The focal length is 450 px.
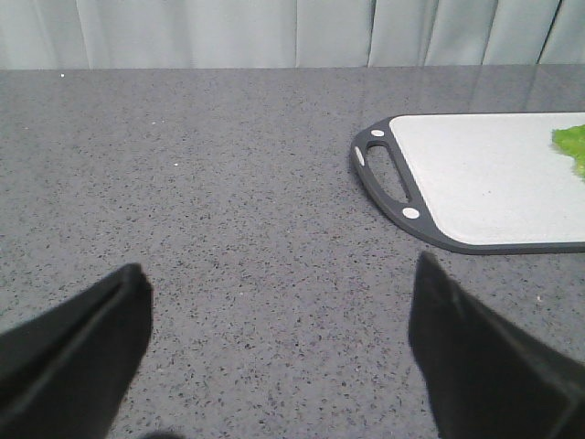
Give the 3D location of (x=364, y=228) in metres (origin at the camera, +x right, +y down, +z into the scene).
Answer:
(0.064, 0.026, 0.401)

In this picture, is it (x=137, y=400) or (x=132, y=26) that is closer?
(x=137, y=400)

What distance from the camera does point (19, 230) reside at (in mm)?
392

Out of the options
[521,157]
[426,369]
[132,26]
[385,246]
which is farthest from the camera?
[132,26]

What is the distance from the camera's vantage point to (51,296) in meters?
0.334

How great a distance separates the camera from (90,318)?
0.280 ft

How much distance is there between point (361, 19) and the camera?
67.1 cm

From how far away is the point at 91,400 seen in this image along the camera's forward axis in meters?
0.085

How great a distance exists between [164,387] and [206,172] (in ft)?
0.781

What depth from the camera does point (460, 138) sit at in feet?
1.705

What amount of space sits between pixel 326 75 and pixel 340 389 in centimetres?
50.9

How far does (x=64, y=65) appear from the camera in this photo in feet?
2.248

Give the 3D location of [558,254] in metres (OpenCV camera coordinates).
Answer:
(0.221, 0.046, 0.377)

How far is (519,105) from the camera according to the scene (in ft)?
1.990

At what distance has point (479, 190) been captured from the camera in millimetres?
438

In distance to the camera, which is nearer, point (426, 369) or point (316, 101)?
point (426, 369)

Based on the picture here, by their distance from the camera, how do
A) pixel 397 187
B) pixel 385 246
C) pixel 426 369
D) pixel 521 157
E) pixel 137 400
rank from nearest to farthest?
pixel 426 369, pixel 137 400, pixel 385 246, pixel 397 187, pixel 521 157

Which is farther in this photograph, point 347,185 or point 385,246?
point 347,185

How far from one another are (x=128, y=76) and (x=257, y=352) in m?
0.516

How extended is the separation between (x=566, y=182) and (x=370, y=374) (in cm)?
30.5

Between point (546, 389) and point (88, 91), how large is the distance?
665 mm

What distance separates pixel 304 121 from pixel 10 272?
1.154 ft

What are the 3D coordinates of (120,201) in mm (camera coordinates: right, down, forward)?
(-164, 2, 427)
